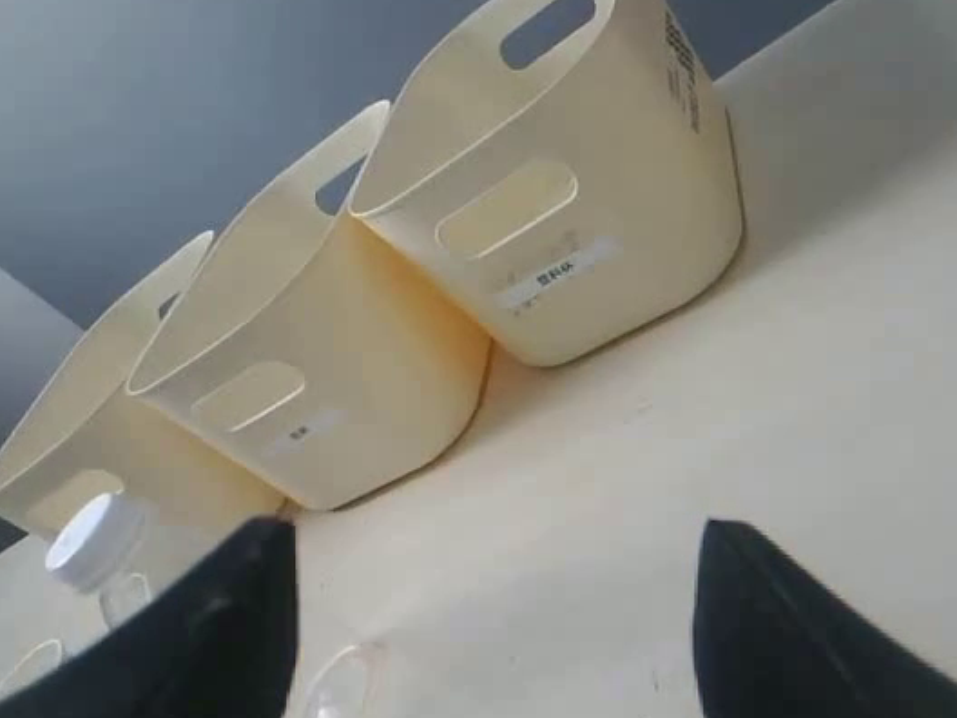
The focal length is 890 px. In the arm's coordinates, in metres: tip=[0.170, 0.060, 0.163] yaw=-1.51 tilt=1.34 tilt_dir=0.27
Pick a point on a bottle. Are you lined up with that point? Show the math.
Bottle: pixel (87, 535)
Going straight down, the gripper lands: below the picture
Error right in the picture ≈ -0.240 m
Error up in the picture ≈ 0.157 m
Picture right, in the arm's axes = (cos(yaw), sin(yaw)) = (cos(-1.51), sin(-1.51)) = (0.061, -0.998)
Picture up, in the arm's axes = (-sin(yaw), cos(yaw)) = (0.998, 0.061)
Move = error right × picture right + error up × picture up = -0.240 × (0.061, -0.998) + 0.157 × (0.998, 0.061) = (0.142, 0.249) m
Target = tip + move = (0.170, 0.060) + (0.142, 0.249) = (0.312, 0.309) m
Length of the move = √(0.142² + 0.249²) = 0.287 m
Lined up (within 0.02 m)? 0.287 ≥ 0.02, so no
